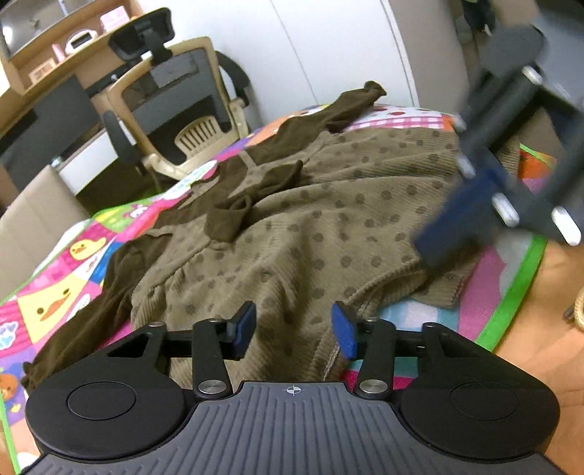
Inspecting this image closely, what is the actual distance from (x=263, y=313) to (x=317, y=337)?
0.04 m

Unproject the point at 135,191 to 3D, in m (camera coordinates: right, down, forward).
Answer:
(-0.968, -0.291, 1.431)

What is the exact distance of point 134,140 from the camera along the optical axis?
0.87 m

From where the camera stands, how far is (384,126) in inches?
14.10

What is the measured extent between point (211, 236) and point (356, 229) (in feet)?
0.49

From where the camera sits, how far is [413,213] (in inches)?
7.59

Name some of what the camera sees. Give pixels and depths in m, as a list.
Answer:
- tan corduroy dress (329, 227): 0.211 m
- brown bow (252, 197): 0.284 m
- colourful patchwork mat (69, 292): 0.418 m
- beige office chair (183, 121): 0.957 m

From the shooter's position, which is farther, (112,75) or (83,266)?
(112,75)

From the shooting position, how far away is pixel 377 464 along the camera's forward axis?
3.6cm

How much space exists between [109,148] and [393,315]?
1.41 m

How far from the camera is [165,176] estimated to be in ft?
3.17

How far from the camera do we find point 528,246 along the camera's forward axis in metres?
0.14

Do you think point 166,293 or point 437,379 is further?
point 166,293

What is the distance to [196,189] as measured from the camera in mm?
422

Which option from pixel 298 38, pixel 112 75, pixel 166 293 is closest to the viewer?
pixel 166 293

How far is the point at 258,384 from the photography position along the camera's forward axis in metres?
0.06

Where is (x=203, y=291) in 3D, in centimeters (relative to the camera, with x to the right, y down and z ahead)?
(-8.1, 4.5, 22.6)

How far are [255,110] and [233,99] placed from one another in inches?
4.91
